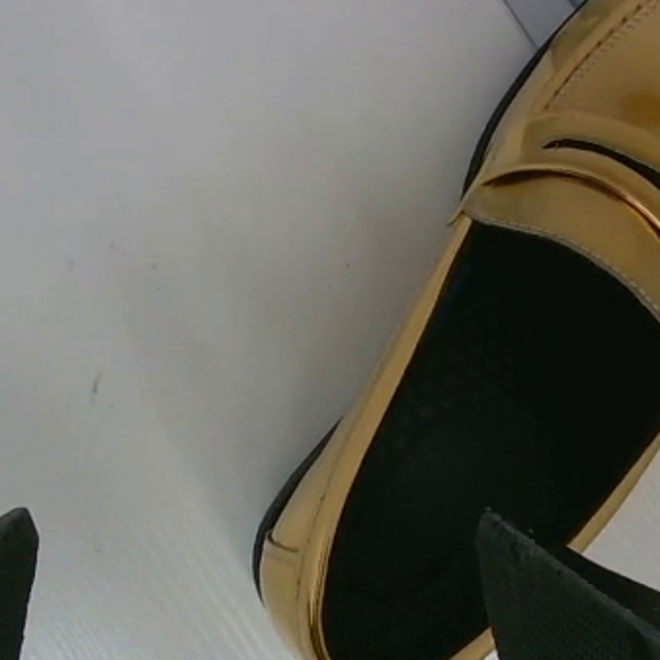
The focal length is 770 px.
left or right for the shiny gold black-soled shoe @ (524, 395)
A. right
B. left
A
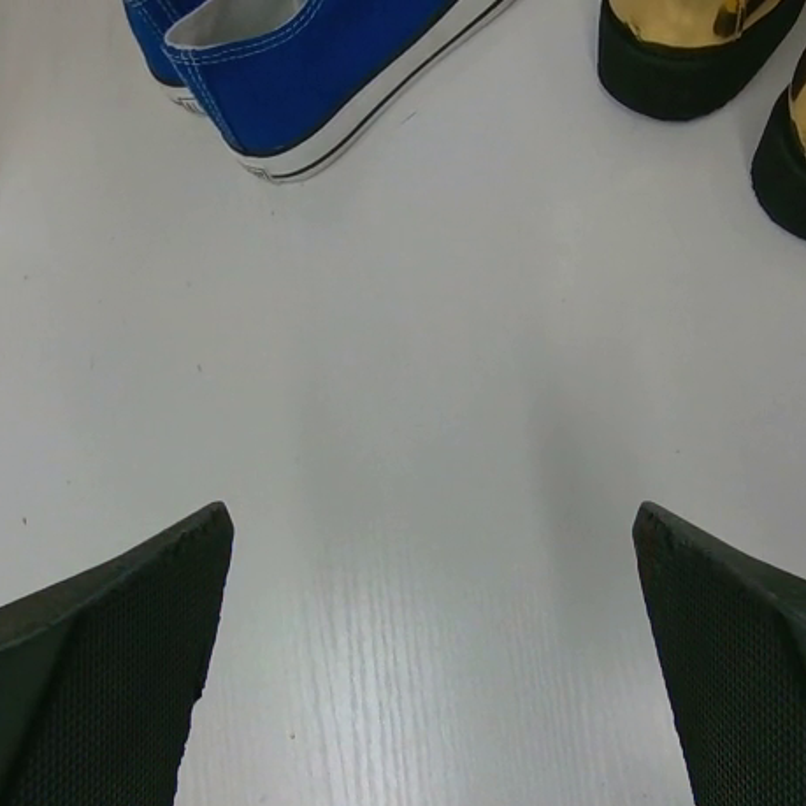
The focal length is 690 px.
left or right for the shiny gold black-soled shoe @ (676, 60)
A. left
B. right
B
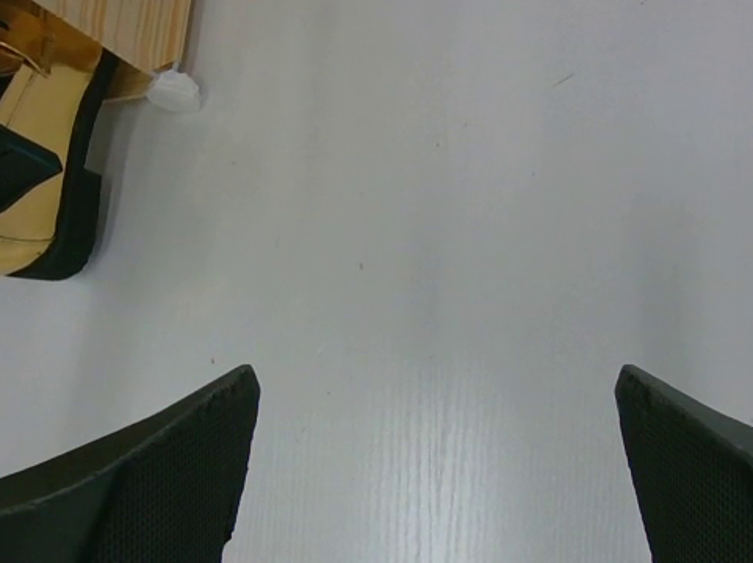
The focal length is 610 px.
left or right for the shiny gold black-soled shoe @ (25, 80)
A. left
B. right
A
